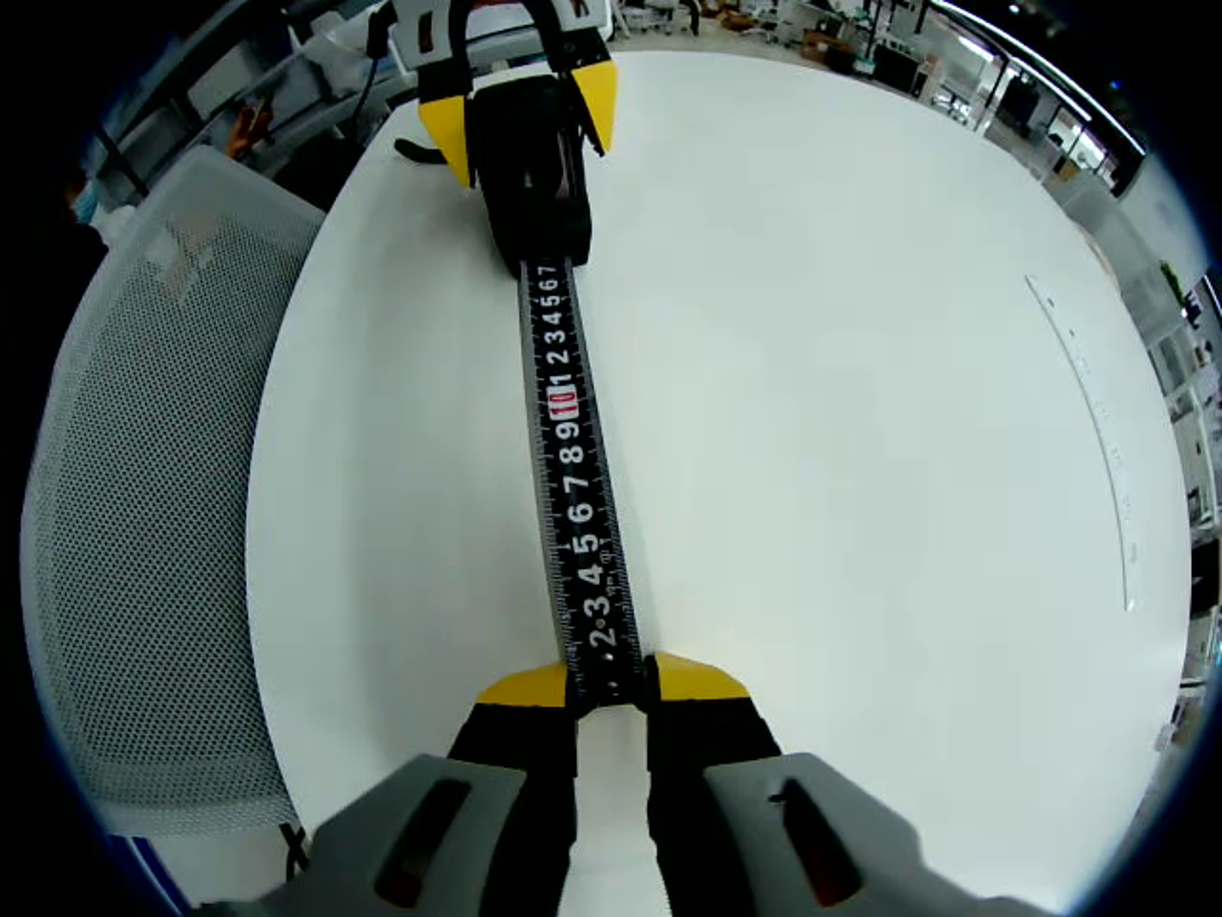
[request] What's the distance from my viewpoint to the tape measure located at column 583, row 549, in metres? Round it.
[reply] about 0.12 m
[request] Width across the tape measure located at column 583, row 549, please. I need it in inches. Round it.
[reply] about 1 in
